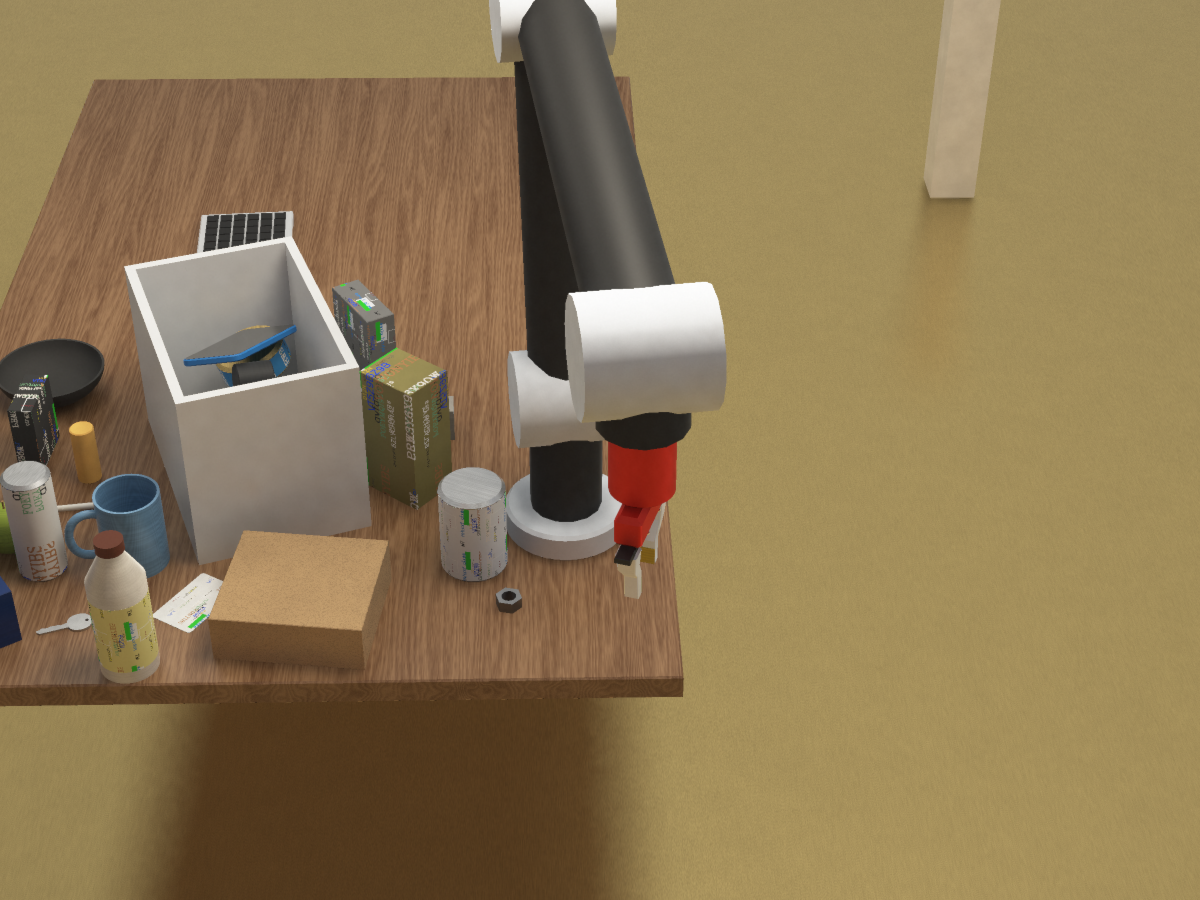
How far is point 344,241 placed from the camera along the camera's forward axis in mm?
2782

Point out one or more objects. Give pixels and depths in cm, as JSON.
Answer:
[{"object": "bottle", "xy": [121, 612], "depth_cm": 199.2}, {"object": "mug", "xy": [130, 517], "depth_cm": 213.0}]

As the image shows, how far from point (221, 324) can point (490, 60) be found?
2.50m

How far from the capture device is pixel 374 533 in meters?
2.25

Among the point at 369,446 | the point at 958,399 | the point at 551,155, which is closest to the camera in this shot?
the point at 551,155

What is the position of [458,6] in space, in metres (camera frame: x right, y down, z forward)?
(-0.359, -1.125, 4.992)

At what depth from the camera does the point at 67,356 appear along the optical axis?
2508 mm

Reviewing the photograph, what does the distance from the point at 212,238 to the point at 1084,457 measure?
1592 mm

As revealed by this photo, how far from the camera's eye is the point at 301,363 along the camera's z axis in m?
2.42

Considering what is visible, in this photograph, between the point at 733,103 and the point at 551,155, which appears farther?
the point at 733,103

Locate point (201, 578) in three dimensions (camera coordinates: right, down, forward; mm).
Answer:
(-442, 143, 2184)

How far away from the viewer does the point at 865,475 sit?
341.0cm

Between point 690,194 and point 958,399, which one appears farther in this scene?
point 690,194

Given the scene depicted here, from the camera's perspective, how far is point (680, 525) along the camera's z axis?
10.809 ft

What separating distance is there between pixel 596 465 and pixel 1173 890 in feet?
3.54

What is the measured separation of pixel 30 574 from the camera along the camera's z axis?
7.112 feet

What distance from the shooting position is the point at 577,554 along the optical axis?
7.239 ft

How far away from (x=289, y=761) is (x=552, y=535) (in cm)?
84.1
